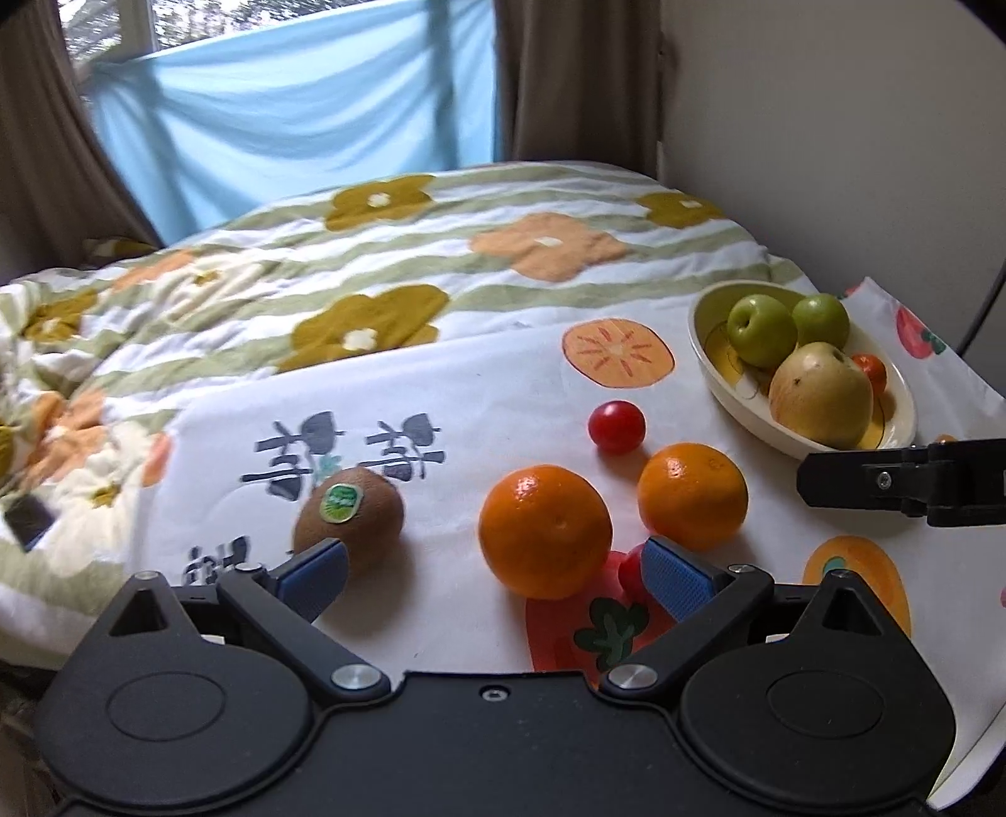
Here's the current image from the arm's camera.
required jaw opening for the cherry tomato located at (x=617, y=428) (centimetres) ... 3.5
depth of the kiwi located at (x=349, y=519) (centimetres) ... 20.9
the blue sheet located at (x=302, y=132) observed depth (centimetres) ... 116.3
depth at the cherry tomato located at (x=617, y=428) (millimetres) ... 263
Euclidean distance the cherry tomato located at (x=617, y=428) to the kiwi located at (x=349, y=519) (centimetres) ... 15.4
